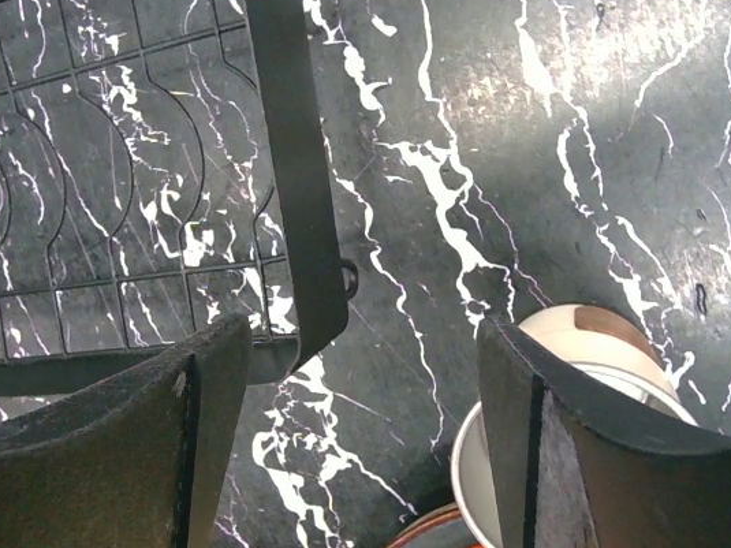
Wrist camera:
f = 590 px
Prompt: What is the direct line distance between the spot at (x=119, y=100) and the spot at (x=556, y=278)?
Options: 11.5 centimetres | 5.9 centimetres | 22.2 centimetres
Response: 22.2 centimetres

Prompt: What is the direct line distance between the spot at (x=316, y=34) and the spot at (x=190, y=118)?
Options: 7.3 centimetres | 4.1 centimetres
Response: 7.3 centimetres

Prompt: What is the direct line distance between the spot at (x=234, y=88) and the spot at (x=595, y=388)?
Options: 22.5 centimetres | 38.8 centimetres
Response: 22.5 centimetres

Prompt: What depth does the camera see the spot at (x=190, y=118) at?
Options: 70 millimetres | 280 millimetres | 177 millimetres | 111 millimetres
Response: 280 millimetres

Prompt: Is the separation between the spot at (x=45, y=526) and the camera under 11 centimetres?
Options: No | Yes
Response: Yes

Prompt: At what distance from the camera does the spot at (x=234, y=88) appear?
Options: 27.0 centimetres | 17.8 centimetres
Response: 27.0 centimetres

